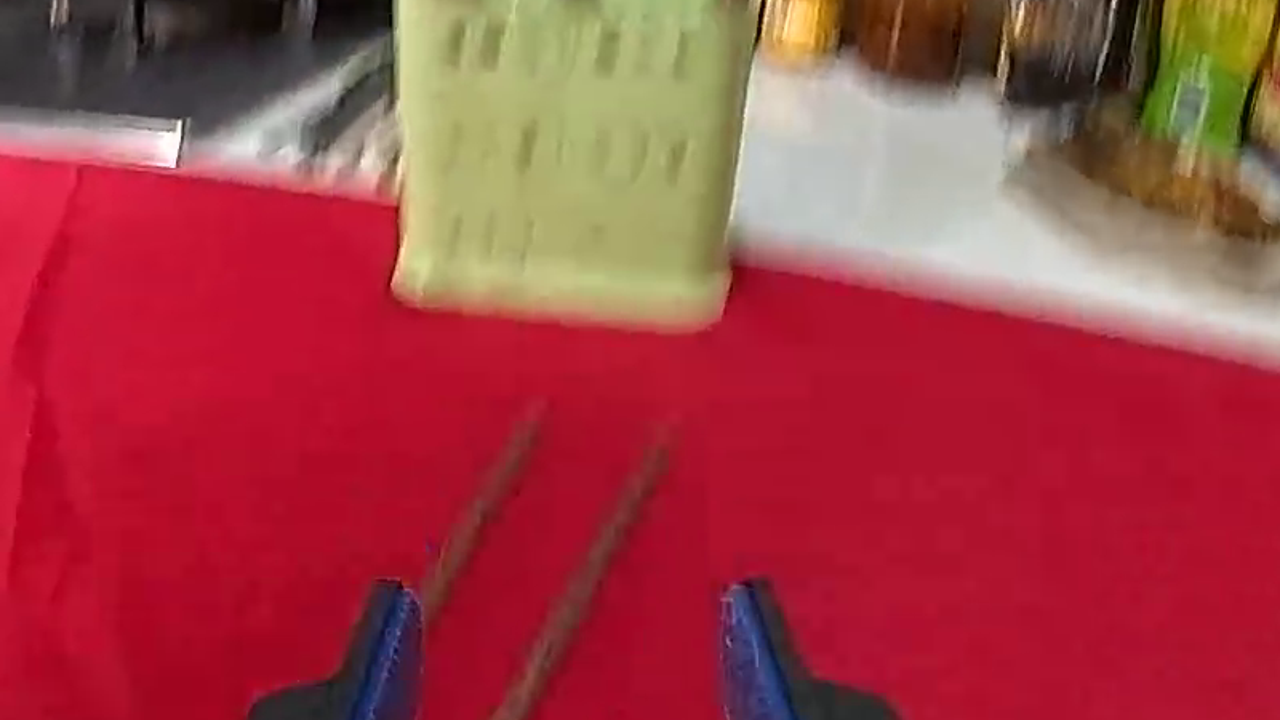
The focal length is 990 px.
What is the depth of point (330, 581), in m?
0.28
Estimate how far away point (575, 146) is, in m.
0.38
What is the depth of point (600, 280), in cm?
41.0
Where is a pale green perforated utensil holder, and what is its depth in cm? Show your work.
Location: (567, 120)
Endpoints: (400, 117), (738, 144)
Span in pixels = sqrt((738 - 400)^2 + (144 - 117)^2) = 339 px
Actual span: about 13.4 cm
Depth = focal length * actual span / span in pixels = 990 * 13.4 / 339 = 39.1 cm
